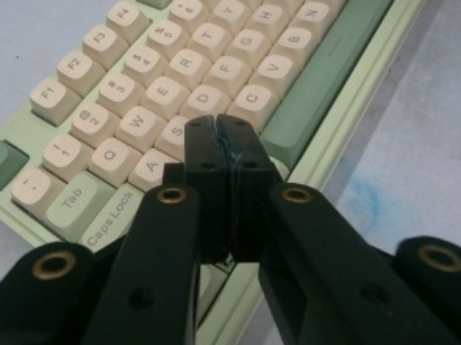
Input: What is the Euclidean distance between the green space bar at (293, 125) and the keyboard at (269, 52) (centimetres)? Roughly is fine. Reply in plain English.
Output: Roughly 5 centimetres in a straight line.
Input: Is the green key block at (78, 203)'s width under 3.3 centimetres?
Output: Yes.
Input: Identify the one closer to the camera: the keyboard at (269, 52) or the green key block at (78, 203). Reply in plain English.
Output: The green key block sits closer.
